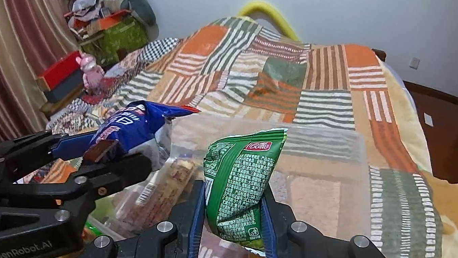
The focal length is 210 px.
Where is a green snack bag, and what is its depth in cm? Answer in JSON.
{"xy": [242, 180], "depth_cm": 10.0}
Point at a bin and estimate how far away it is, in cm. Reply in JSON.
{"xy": [320, 143], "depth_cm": 26.9}
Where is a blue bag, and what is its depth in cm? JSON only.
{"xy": [134, 129], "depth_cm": 12.6}
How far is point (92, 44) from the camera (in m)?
1.260
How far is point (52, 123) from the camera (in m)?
0.683
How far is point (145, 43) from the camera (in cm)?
156.4
